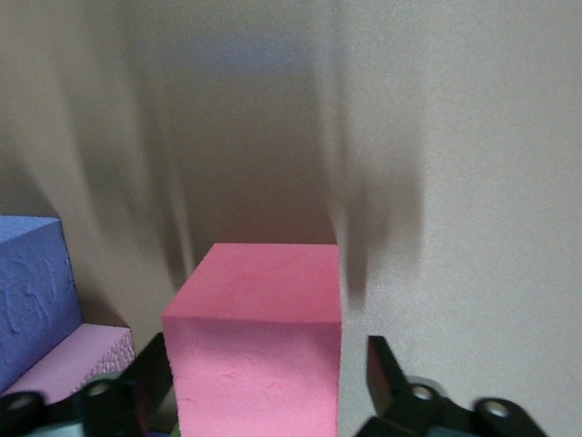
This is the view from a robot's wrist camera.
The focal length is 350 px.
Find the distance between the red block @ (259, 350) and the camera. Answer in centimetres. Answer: 11.5
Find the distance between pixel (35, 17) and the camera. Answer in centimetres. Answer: 14.5
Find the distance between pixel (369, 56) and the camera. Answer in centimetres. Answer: 13.6
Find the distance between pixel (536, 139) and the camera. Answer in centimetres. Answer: 13.9
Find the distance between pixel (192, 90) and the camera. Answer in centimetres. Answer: 14.7
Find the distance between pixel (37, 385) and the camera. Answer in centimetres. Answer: 15.3
